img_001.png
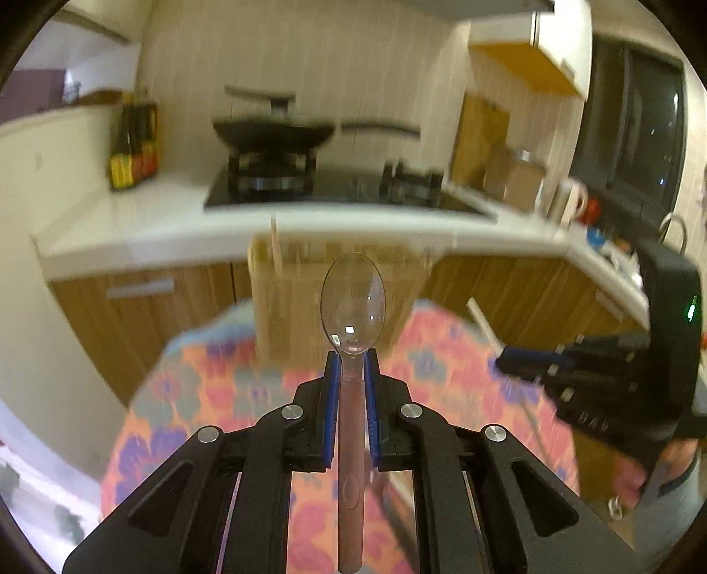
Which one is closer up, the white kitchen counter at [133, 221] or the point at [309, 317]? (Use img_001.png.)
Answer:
point at [309, 317]
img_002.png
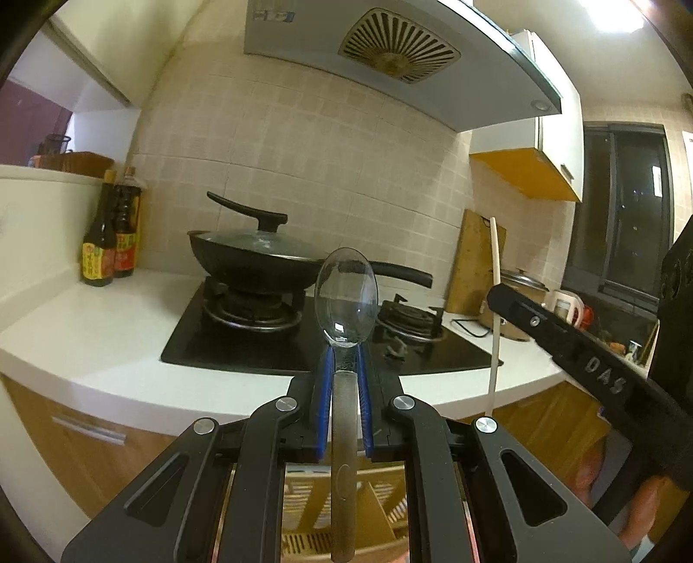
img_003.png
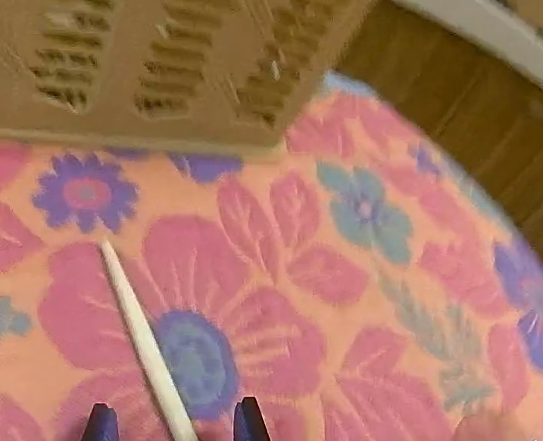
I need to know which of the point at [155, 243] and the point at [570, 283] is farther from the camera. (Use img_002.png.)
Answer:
point at [570, 283]
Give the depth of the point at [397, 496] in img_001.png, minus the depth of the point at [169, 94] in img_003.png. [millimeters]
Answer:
27
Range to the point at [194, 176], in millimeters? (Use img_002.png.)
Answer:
655
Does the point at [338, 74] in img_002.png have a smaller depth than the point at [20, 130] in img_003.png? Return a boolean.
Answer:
false
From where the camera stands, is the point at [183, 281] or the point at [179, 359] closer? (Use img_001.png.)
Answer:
point at [179, 359]
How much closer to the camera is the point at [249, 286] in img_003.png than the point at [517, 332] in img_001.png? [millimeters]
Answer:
807
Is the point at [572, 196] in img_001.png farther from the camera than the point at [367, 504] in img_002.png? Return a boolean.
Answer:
true
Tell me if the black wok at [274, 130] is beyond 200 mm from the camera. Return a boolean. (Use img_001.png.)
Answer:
true
